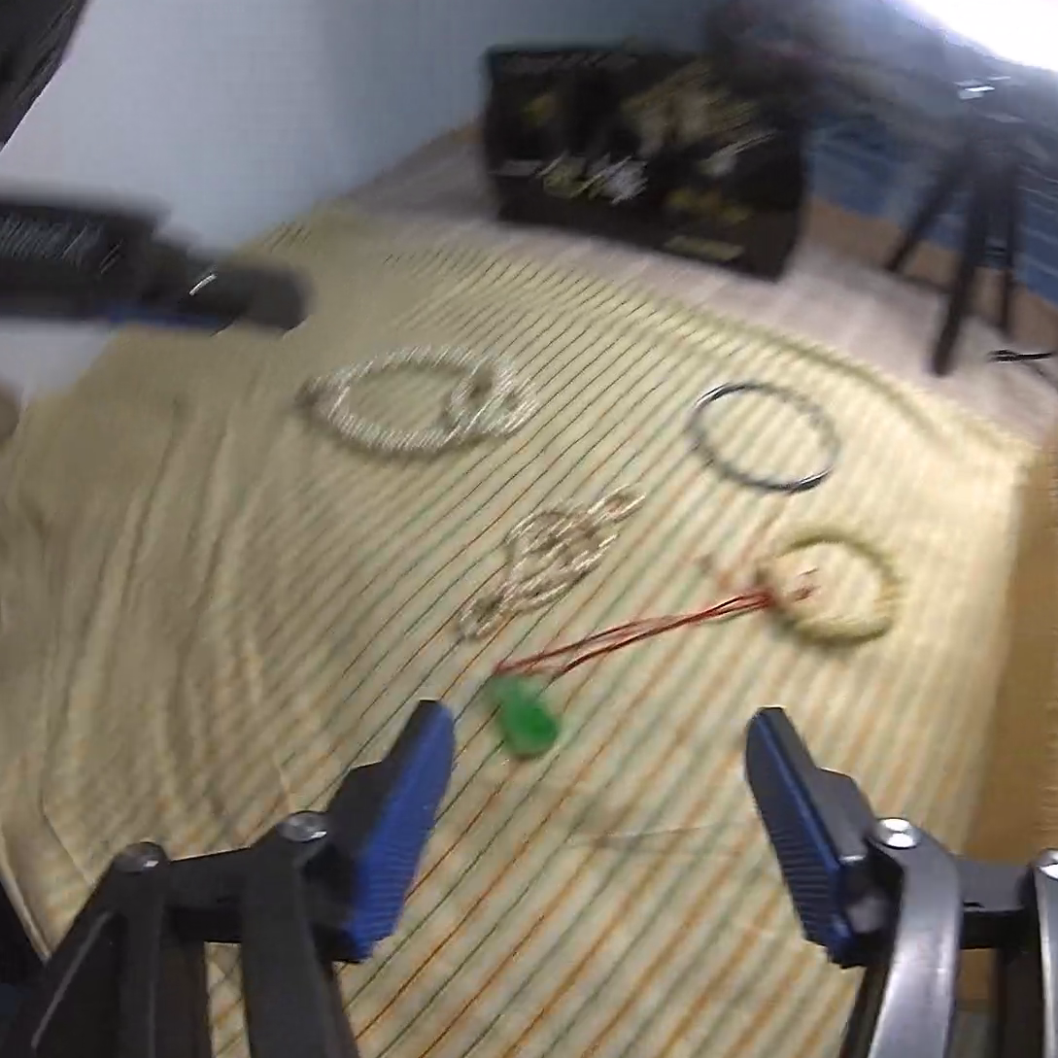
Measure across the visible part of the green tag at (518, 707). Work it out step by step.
Physical span ≈ 3.1 cm
Opposite edges: (502, 675), (543, 755)
Span in the image = √((543 - 502)² + (755 - 675)²) = 90 px
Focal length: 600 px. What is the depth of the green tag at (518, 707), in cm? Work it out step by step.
Depth = focal length · physical span / span in the image = 600 · 3.1 / 90 = 20.7 cm
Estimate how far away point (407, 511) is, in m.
0.249
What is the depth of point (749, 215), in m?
0.335
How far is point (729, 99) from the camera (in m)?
0.286
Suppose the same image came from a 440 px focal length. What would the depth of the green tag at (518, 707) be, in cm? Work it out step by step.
Depth = focal length · physical span / span in the image = 440 · 3.1 / 90 = 15.2 cm
